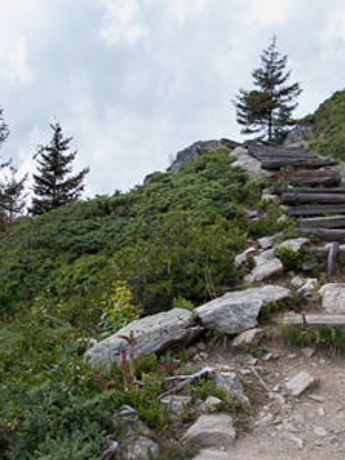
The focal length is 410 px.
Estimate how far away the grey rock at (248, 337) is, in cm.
453.5
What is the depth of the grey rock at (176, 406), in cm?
358.6
